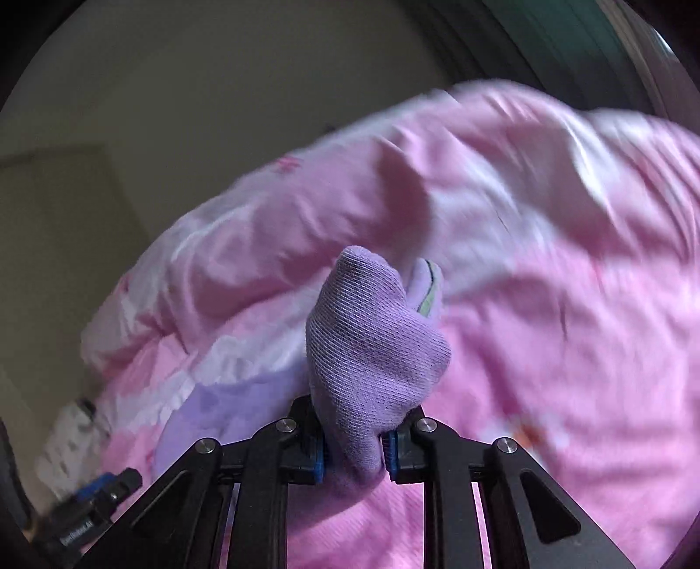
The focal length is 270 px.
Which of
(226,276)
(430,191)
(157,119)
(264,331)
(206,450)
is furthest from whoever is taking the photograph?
(157,119)

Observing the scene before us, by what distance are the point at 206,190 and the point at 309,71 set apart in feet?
4.26

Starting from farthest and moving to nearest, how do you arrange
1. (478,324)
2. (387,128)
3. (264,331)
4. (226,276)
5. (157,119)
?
1. (157,119)
2. (387,128)
3. (226,276)
4. (264,331)
5. (478,324)

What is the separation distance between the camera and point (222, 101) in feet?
5.12

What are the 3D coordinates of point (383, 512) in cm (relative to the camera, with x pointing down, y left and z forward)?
(14.3, -2.0, 14.0)

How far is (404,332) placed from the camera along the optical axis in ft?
0.25

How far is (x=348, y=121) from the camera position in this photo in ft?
5.85

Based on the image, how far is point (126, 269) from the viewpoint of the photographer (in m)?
1.53

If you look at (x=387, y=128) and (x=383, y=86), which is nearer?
(x=387, y=128)

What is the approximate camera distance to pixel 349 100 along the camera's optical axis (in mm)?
1709

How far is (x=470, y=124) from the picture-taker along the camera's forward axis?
0.26 metres

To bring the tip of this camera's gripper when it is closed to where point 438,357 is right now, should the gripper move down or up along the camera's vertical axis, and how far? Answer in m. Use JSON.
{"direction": "up", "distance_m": 0.018}

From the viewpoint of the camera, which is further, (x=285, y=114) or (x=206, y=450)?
(x=285, y=114)

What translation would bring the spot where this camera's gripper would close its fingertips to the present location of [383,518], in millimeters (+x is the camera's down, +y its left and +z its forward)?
(109, -18, 6)

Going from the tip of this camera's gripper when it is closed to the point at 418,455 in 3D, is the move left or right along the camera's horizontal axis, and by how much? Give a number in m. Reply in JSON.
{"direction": "right", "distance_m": 0.018}

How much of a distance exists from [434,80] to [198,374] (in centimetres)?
254.9

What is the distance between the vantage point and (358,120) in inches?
70.38

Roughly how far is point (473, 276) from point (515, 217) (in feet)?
0.29

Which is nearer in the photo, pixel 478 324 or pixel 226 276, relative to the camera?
pixel 478 324

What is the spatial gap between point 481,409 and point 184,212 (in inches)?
96.92

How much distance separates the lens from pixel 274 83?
5.144 ft

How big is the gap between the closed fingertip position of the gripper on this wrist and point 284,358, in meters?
0.21

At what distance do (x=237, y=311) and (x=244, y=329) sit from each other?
0.06m

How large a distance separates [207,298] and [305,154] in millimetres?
354

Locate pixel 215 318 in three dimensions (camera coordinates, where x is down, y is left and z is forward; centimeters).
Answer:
(3.3, 26.0, 45.5)

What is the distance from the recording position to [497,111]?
1.008ft

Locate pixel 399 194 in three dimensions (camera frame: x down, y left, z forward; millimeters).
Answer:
(-125, -53, 298)
